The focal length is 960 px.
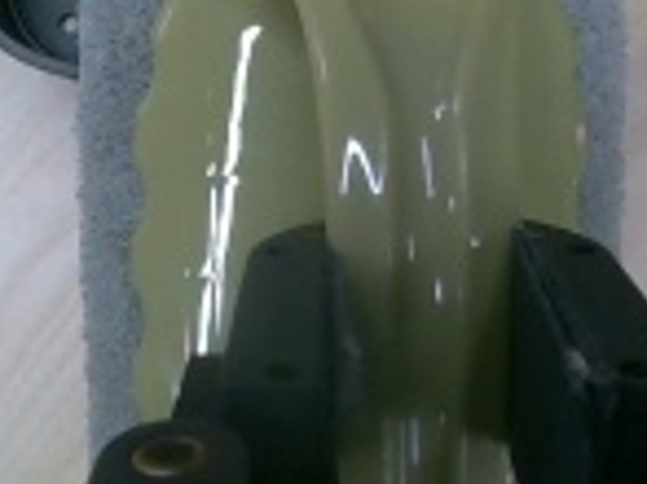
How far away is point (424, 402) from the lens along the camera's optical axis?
0.331 ft

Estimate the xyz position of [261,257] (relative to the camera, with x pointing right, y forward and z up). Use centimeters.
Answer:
(-0.6, 9.6, -0.2)

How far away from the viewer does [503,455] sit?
0.105 meters

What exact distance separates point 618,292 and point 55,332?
179mm

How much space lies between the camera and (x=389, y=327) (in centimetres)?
9.9

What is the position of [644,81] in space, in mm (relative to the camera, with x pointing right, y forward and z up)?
(84, 248, 42)

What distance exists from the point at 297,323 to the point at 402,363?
20mm

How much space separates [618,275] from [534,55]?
0.032m

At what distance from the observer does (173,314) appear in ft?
0.386

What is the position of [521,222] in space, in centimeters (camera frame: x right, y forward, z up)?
(2.2, 10.6, 0.2)

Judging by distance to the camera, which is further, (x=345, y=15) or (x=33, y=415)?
(x=33, y=415)

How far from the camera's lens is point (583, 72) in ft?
0.407

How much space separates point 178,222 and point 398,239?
0.098ft

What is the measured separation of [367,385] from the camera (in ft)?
0.329

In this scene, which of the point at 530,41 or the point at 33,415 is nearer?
the point at 530,41

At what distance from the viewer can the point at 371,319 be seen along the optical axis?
99mm

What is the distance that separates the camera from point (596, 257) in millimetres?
95

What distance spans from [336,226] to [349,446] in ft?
0.077

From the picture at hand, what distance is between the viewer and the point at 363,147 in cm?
9.7

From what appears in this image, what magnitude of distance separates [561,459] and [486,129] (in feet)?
0.118
